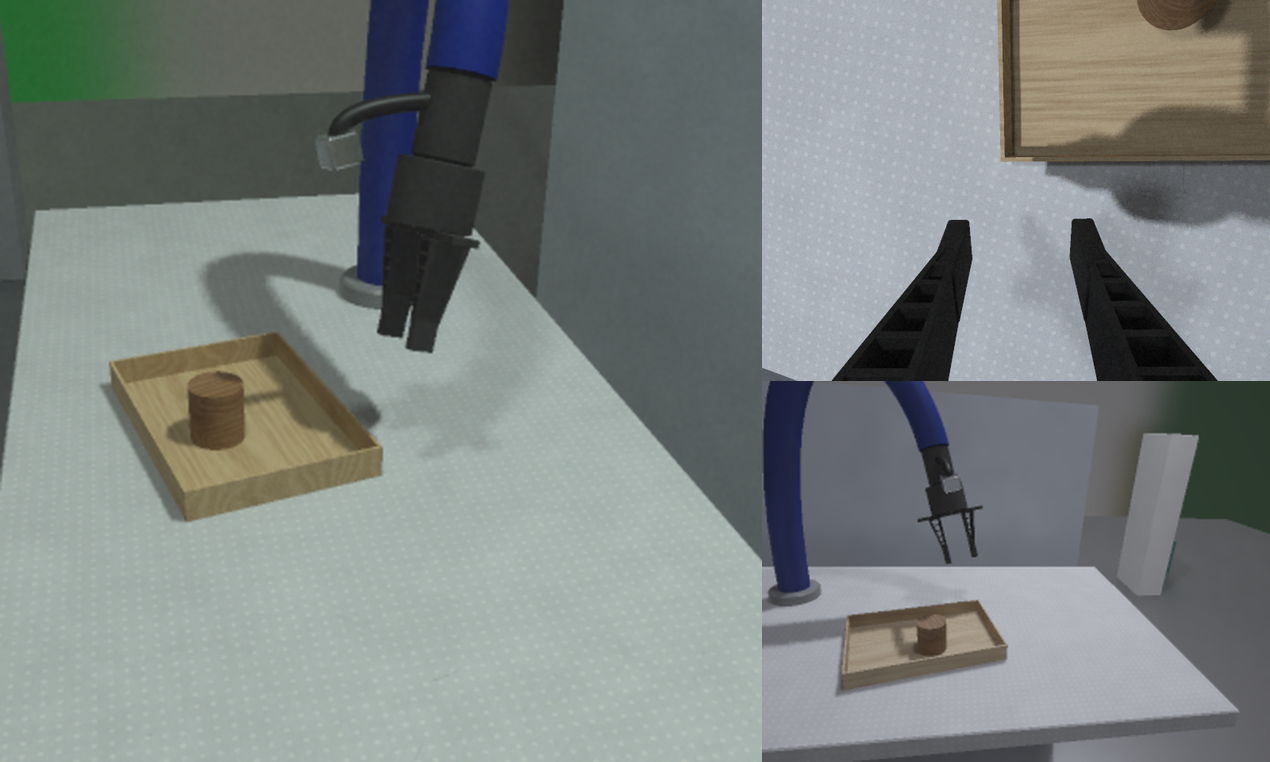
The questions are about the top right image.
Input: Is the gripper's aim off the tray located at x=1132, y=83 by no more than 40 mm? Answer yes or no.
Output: no
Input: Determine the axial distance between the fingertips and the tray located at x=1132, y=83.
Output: ~10.5 cm
